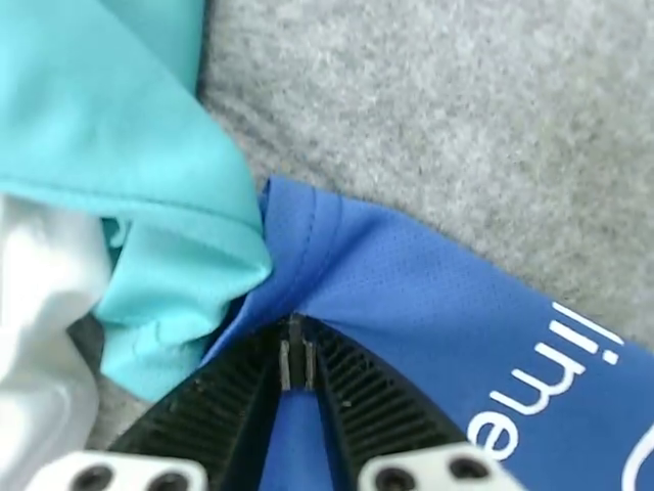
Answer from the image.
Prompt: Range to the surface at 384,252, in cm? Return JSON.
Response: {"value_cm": 11.5}

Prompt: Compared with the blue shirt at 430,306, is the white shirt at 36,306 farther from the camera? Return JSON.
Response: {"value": false}

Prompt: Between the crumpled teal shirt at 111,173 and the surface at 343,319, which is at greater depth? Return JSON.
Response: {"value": "surface at 343,319"}

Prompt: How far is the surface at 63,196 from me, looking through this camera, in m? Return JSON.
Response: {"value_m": 0.075}

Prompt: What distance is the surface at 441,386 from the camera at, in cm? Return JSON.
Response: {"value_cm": 11.8}

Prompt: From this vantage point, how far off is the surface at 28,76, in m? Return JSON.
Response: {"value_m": 0.072}

